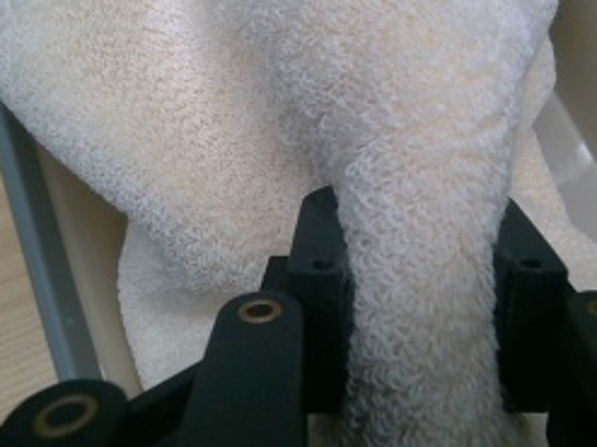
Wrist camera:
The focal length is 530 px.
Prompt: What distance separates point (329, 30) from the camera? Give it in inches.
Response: Estimated at 3.5 inches.

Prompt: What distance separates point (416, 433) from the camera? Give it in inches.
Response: Estimated at 2.9 inches.

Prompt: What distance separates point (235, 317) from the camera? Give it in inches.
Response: Estimated at 2.9 inches.

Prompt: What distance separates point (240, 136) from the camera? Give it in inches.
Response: Estimated at 4.4 inches.

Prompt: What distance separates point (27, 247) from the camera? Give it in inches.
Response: Estimated at 5.3 inches.

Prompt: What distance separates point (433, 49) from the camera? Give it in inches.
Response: Estimated at 3.2 inches.

